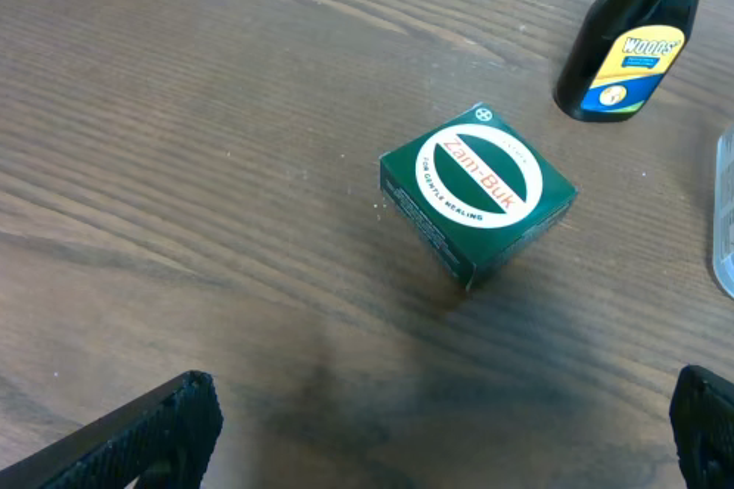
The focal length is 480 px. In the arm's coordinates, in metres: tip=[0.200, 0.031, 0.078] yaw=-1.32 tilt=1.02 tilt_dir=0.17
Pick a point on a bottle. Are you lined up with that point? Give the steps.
Bottle: at (634, 33)
Going straight down, the gripper lands at: (395, 452)
Offset right in the image ~ 0.099 m
Offset up in the image ~ 0.172 m
Image right, in the arm's axes = (cos(yaw), sin(yaw)) = (cos(-1.32), sin(-1.32)) = (0.248, -0.969)
Image up, in the arm's axes = (-sin(yaw), cos(yaw)) = (0.969, 0.248)
Move = offset right * image right + offset up * image up = 0.099 * (0.248, -0.969) + 0.172 * (0.969, 0.248) = (0.191, -0.053) m
New position = tip + move = (0.200, 0.031) + (0.191, -0.053) = (0.391, -0.022) m
Length of the move = sqrt(0.191**2 + (-0.053)**2) = 0.198 m
Lined up (within 0.02 m)? 0.198 >= 0.02, so no
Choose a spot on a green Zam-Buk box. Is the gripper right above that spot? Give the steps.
Green Zam-Buk box: at (481, 193)
Going straight down, the gripper lands at: (395, 452)
Offset right in the image ~ 0.030 m
Offset up in the image ~ 0.098 m
Image right, in the arm's axes = (cos(yaw), sin(yaw)) = (cos(-1.32), sin(-1.32)) = (0.248, -0.969)
Image up, in the arm's axes = (-sin(yaw), cos(yaw)) = (0.969, 0.248)
Move = offset right * image right + offset up * image up = 0.030 * (0.248, -0.969) + 0.098 * (0.969, 0.248) = (0.102, -0.005) m
New position = tip + move = (0.200, 0.031) + (0.102, -0.005) = (0.302, 0.026) m
Length of the move = sqrt(0.102**2 + (-0.005)**2) = 0.102 m
Lined up (within 0.02 m)? 0.102 >= 0.02, so no
